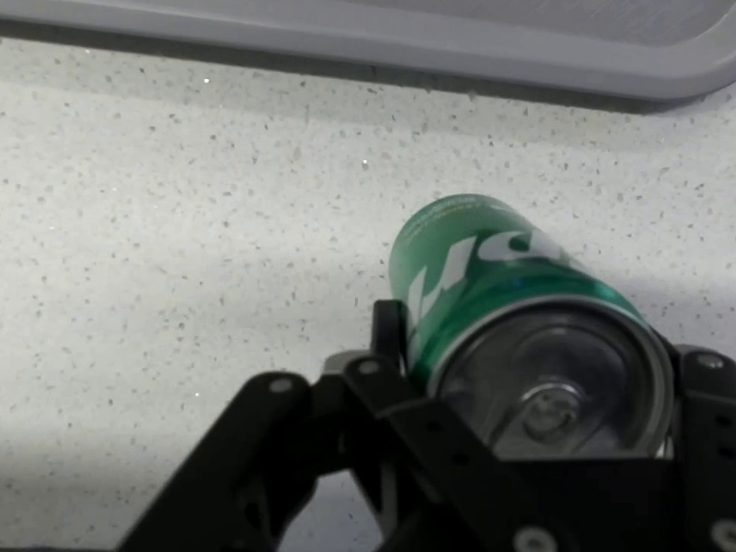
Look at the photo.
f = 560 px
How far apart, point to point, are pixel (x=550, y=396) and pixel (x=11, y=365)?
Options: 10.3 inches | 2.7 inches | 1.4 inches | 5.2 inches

10.3 inches

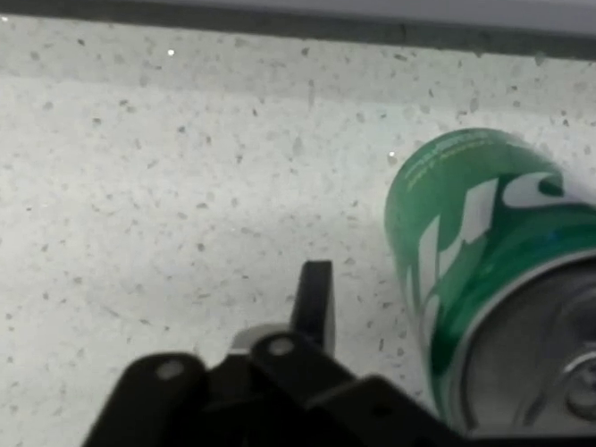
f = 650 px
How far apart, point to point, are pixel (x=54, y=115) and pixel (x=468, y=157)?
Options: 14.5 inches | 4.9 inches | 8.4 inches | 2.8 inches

4.9 inches

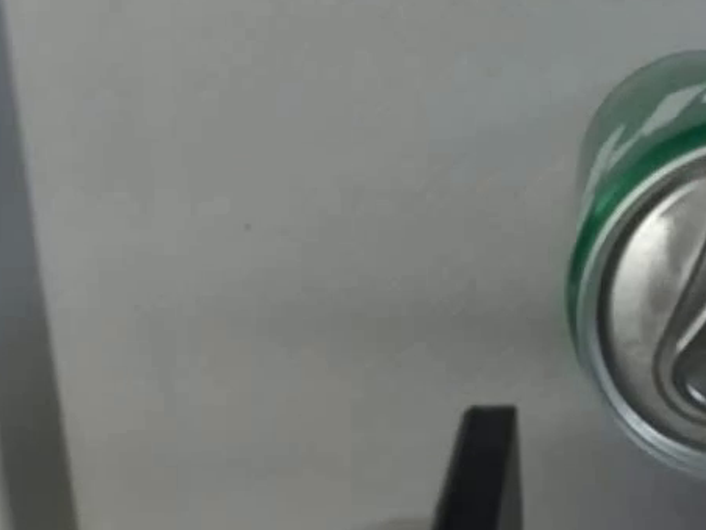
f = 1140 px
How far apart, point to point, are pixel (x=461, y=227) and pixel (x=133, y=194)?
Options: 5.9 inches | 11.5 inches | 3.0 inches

3.0 inches

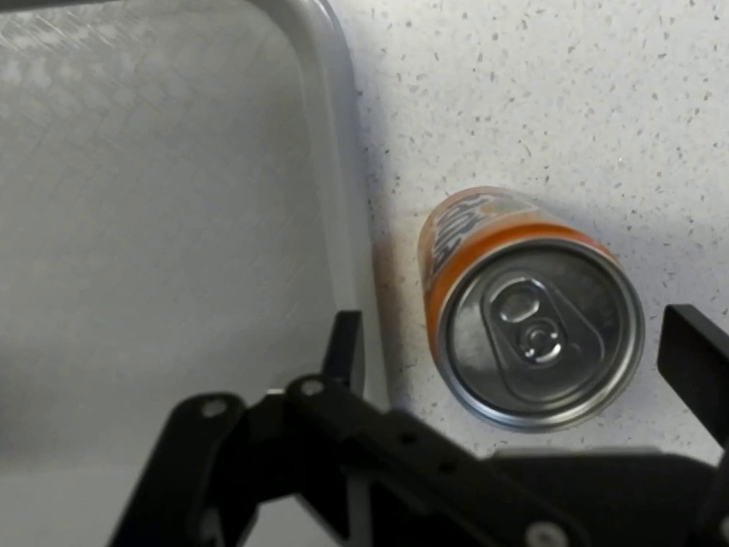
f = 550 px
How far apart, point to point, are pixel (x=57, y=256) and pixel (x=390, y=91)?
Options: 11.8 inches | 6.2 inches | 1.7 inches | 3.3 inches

6.2 inches

